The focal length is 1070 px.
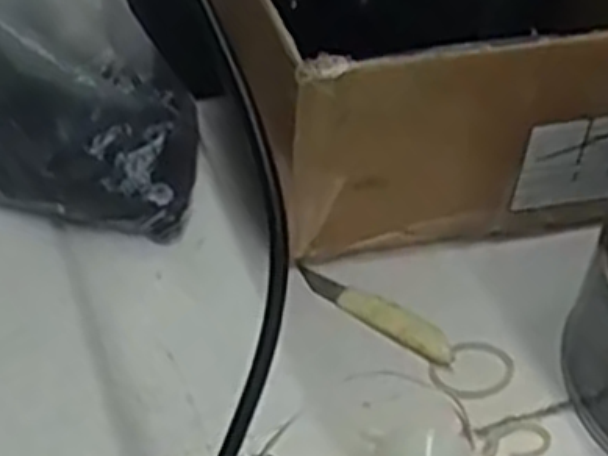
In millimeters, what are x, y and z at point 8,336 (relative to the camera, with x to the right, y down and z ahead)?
(-116, 43, 418)

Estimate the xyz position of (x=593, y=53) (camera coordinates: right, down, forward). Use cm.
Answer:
(11.0, -6.6, 40.9)

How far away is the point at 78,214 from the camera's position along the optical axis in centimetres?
45.3

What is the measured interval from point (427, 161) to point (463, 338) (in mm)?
72

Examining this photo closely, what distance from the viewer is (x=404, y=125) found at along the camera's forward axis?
16.14 inches

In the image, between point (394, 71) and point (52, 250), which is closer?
point (394, 71)

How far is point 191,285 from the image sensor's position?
44.0cm

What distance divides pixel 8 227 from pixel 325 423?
6.45 inches

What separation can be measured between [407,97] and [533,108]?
0.183 ft

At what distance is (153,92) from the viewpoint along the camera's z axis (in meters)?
0.485

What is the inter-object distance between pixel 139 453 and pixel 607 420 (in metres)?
0.170

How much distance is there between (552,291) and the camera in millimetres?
449

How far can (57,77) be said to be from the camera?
0.439 metres

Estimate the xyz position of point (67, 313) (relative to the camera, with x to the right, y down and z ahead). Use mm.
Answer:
(-95, 34, 425)

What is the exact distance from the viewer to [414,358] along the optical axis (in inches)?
16.56

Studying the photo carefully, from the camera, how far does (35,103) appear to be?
45.0 centimetres

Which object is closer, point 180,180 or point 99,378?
point 99,378

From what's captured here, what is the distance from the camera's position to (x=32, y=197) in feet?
1.503

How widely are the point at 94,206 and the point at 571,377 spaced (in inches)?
8.10

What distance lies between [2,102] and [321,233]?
148 mm

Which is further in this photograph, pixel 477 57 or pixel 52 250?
pixel 52 250
